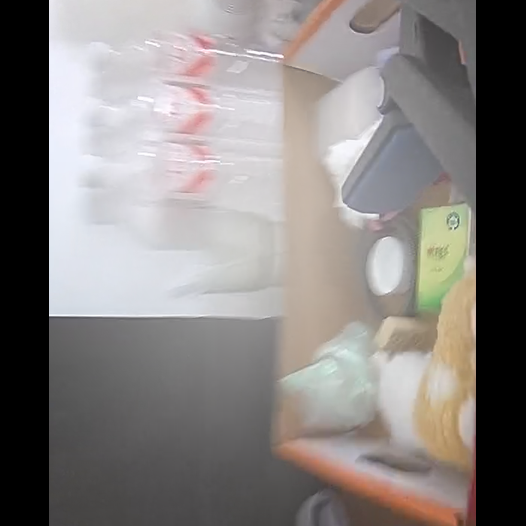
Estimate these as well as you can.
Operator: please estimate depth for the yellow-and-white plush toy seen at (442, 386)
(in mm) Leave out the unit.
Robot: 265
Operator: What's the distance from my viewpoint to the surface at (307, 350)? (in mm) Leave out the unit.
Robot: 436
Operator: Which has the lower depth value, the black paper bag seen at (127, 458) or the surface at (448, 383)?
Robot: surface at (448, 383)
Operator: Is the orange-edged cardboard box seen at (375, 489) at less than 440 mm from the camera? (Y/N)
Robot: Y
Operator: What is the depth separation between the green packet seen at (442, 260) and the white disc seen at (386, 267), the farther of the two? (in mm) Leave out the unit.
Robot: 69
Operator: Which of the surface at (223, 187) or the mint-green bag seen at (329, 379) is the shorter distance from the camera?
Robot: mint-green bag seen at (329, 379)
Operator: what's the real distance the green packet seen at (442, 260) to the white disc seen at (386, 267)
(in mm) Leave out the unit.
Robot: 72
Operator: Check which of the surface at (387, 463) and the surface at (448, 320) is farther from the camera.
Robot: surface at (387, 463)
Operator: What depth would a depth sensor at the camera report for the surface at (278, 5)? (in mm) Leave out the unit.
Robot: 585
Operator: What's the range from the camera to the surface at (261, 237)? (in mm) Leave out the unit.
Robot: 544
